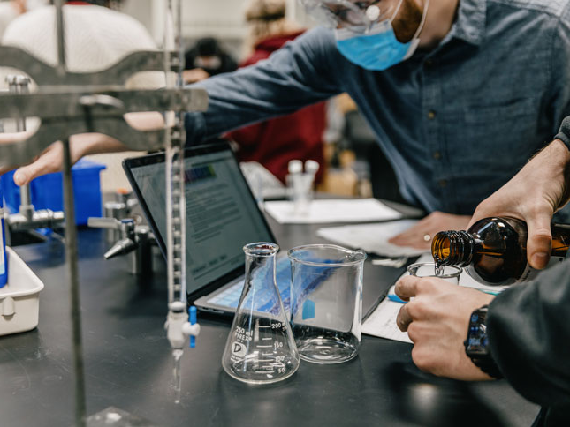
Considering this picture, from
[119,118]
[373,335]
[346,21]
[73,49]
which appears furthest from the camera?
[73,49]

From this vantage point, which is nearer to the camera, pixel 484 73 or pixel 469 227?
pixel 469 227

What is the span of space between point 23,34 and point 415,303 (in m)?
2.00

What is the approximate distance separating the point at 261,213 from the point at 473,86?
69 centimetres

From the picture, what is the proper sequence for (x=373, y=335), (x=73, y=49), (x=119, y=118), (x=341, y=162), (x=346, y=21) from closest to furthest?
(x=119, y=118) < (x=373, y=335) < (x=346, y=21) < (x=73, y=49) < (x=341, y=162)

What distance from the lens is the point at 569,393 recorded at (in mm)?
624

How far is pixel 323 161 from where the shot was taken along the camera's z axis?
3.54 meters

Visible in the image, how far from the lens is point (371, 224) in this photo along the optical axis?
1.73 metres

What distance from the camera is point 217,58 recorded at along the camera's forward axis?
4.22 m

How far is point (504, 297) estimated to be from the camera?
2.20 feet

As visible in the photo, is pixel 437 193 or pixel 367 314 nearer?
pixel 367 314

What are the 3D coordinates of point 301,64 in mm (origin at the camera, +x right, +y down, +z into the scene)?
(50, -442, 1662)

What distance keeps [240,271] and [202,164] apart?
0.83ft

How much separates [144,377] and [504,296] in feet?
1.64

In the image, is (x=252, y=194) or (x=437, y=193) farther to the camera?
(x=437, y=193)

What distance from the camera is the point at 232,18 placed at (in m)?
6.52

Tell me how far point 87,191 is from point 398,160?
3.13 ft

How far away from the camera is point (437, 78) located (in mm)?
1544

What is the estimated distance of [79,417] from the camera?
582mm

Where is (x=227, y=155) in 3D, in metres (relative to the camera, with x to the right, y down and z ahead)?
(-0.14, -0.14, 1.34)

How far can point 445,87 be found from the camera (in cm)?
154

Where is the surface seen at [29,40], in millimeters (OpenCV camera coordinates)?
(-952, -647, 2087)

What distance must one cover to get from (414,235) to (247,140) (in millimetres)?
1750
